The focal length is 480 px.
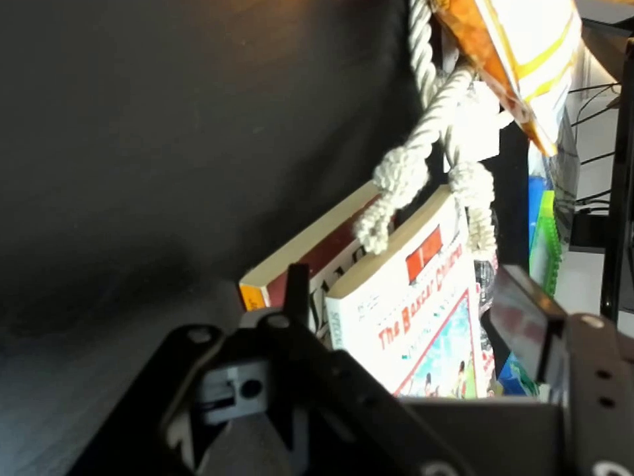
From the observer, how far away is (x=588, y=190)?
1.17 meters

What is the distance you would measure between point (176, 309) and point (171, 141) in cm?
5.4

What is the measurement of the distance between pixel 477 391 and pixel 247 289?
177mm

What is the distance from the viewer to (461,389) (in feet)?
0.85

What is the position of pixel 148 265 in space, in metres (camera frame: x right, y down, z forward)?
(-0.052, 0.008, 0.149)

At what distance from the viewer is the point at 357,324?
0.561 feet

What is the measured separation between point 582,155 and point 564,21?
1123mm

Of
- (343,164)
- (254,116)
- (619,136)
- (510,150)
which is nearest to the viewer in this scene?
(254,116)

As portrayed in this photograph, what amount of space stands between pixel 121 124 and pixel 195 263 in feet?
0.17

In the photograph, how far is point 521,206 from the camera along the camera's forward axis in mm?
523

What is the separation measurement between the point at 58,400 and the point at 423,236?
14.7cm

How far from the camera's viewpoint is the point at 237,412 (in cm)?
11.7

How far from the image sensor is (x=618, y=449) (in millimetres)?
73

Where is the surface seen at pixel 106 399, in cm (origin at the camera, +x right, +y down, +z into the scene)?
(-6.1, 4.7, 14.1)

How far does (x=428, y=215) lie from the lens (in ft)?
0.71

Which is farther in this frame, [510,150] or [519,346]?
[510,150]

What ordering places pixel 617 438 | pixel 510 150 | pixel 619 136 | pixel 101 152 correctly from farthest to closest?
pixel 619 136, pixel 510 150, pixel 101 152, pixel 617 438

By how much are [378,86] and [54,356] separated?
197 mm

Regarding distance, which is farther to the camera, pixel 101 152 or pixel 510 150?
pixel 510 150

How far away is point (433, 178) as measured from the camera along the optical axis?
1.058ft

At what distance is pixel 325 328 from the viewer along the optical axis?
20.2cm

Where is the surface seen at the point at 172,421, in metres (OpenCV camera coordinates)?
(-0.026, 0.033, 0.087)

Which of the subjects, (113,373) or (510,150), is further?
(510,150)
